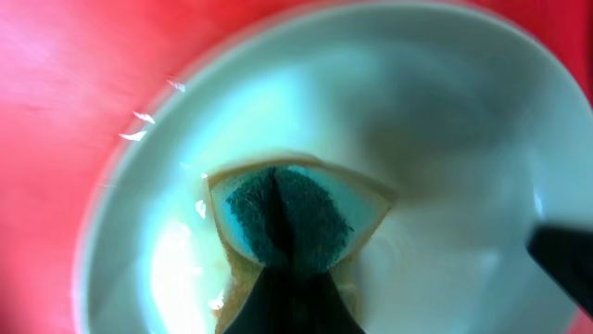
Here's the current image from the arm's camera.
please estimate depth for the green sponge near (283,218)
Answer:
0.10 meters
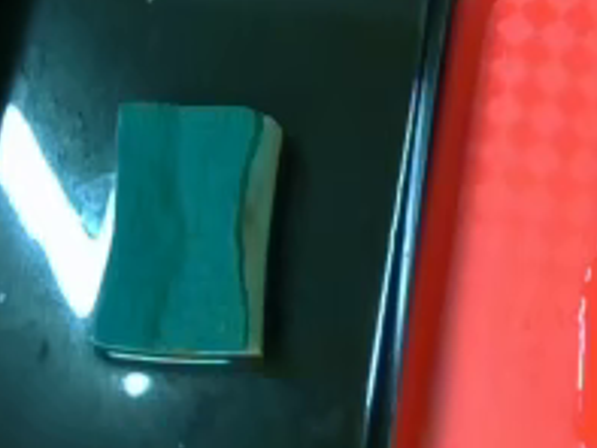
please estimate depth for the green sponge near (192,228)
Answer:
0.37 meters
